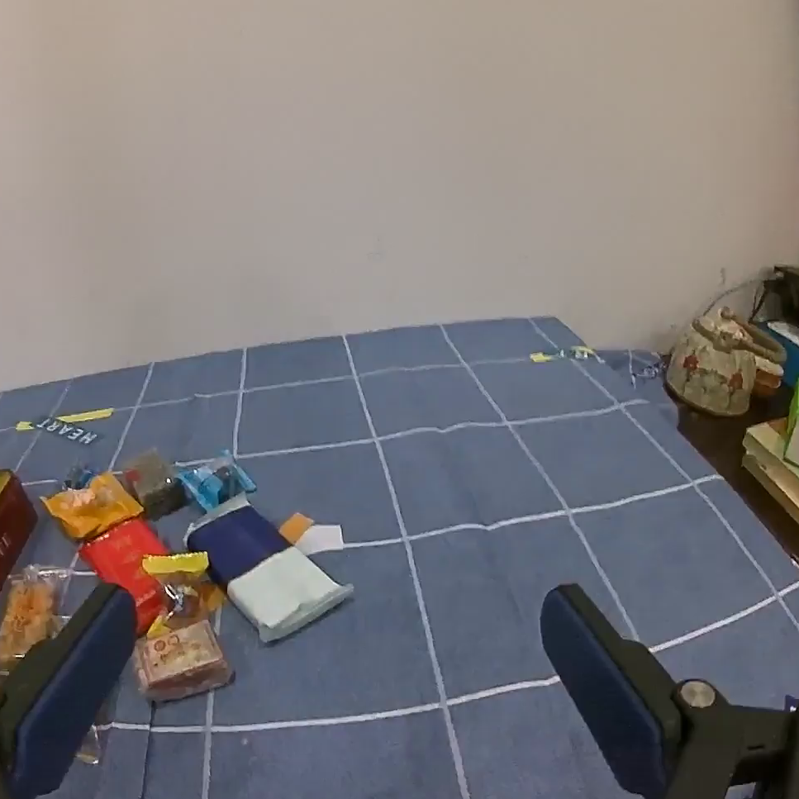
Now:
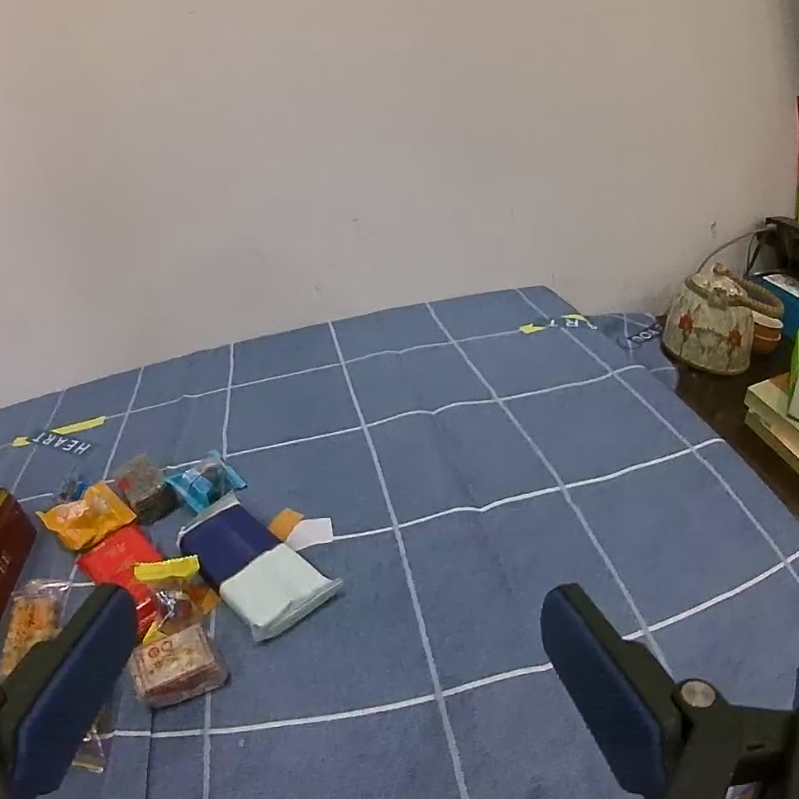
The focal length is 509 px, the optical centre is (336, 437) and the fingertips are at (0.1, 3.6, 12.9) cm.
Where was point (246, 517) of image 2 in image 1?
[257, 519]
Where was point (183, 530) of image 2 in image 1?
[192, 527]
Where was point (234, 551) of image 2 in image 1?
[244, 551]
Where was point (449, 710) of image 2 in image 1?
[454, 719]
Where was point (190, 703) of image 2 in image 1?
[193, 699]
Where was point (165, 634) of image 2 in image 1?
[171, 629]
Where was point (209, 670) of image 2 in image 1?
[216, 667]
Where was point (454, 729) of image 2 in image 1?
[459, 737]
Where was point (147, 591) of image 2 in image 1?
[154, 584]
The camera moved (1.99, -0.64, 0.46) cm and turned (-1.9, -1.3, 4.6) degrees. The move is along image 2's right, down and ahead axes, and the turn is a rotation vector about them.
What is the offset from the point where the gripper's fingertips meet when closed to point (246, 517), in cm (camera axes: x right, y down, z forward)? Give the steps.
Same point in image 1: (257, 519)
Lens distortion: small
With the camera's turn undone = (257, 519) rotated by (1.9, 1.3, -4.6) degrees = (275, 507)
Shift in x = 275 - 246 = 29 px
Pixels from centre = 275 - 336 = -61 px
Depth = (focal length * move right - pixels from centre * move ahead) / shift = (509 * 1.99 - (-61) * 0.46) / 29 = (1012.91 - (-28.06)) / 29 = 1040.97 / 29 = 35.9 cm
Right of the camera ≈ -6.5 cm
Down from the camera ≈ 5.7 cm
From the fingertips = (right, down, depth) - fingertips = (-6.5, 5.7, 35.9) - (0.1, 3.6, 12.9) = (-6.6, 2.1, 23.0) cm
Is that point where the fingertips would close? no
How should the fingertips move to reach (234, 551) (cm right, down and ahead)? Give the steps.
Same point in image 1: (244, 551)
Lens distortion: small
With the camera's turn undone = (244, 551) rotated by (1.9, 1.3, -4.6) degrees = (265, 539)
Shift in x = 265 - 234 = 31 px
Pixels from centre = 265 - 336 = -71 px
Depth = (focal length * move right - pixels from centre * move ahead) / shift = (509 * 1.99 - (-71) * 0.46) / 31 = (1012.91 - (-32.66)) / 31 = 1045.57 / 31 = 33.7 cm
Right of the camera ≈ -7.0 cm
Down from the camera ≈ 7.7 cm
From the fingertips = (right, down, depth) - fingertips = (-7.0, 7.7, 33.7) - (0.1, 3.6, 12.9) = (-7.1, 4.1, 20.8) cm
Is that point where the fingertips would close? no
